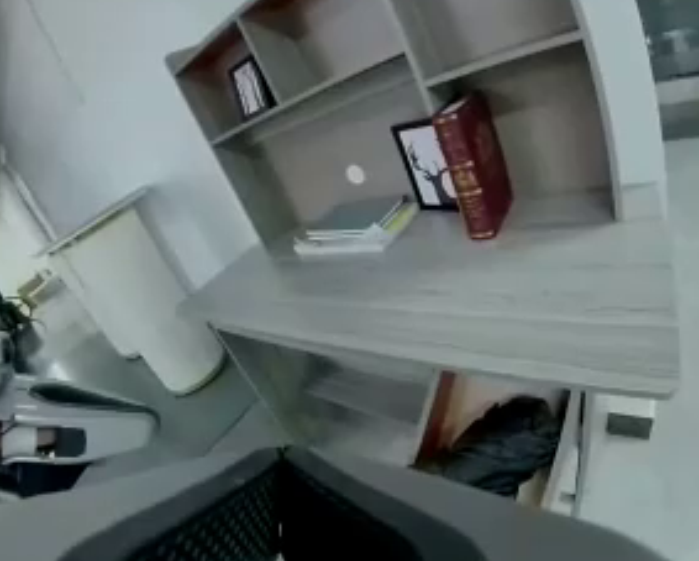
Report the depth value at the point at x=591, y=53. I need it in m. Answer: 0.431
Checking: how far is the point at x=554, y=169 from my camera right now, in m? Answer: 0.682
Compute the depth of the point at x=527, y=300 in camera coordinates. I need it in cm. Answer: 49.2
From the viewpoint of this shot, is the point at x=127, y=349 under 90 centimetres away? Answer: No
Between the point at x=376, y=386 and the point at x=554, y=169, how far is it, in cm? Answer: 76.3
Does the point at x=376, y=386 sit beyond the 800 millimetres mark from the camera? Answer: Yes
